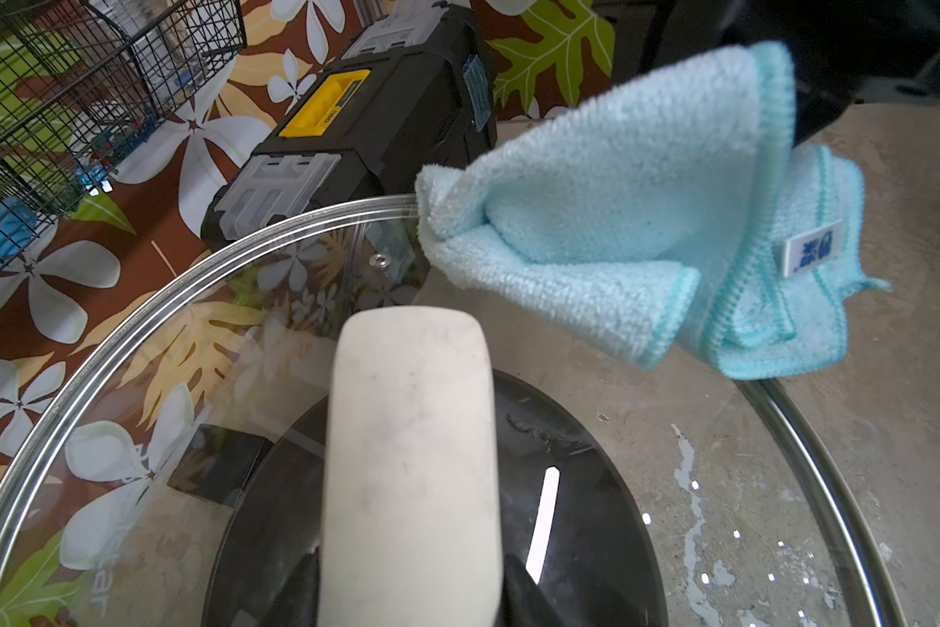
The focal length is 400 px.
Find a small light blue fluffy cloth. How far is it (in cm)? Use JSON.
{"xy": [626, 219], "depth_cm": 11.9}
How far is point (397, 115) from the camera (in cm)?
41.9
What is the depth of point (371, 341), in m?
0.100
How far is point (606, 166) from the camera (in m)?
0.111
